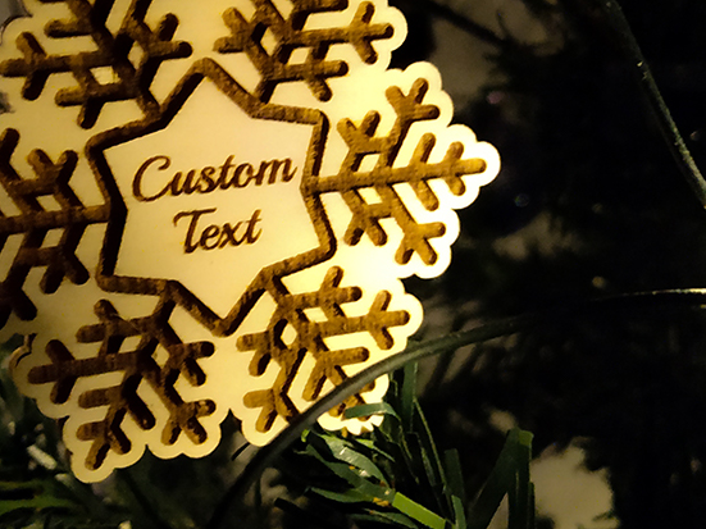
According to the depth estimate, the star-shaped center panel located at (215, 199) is 187 millimetres from the camera.
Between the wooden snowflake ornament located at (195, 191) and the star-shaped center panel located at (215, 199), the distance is 3 millimetres.
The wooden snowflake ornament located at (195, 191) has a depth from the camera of 187 millimetres.
